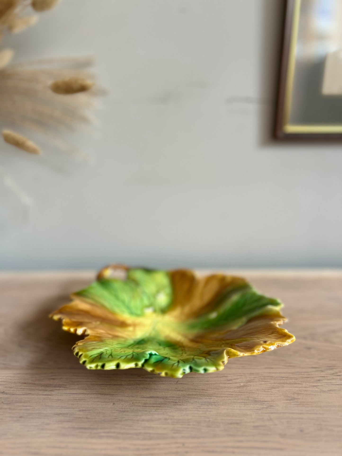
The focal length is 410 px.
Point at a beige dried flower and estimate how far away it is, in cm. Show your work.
Position in the image: (71, 86)
Endpoints: (50, 87), (93, 83)
Span in the image = sqrt((93 - 50)^2 + (87 - 83)^2) = 43 px
Physical span: about 4.1 cm
Distance from the camera = focal length * physical span / span in the image = 410 * 4.1 / 43 = 39.1 cm
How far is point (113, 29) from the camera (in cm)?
42.8
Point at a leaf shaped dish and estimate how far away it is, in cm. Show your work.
Position in the image: (170, 321)
Endpoints: (50, 316), (283, 321)
Span in the image = sqrt((283 - 50)^2 + (321 - 316)^2) = 233 px
Physical span: about 21.1 cm
Distance from the camera = focal length * physical span / span in the image = 410 * 21.1 / 233 = 37.1 cm
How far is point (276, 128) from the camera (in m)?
0.448
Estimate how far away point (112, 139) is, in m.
0.461
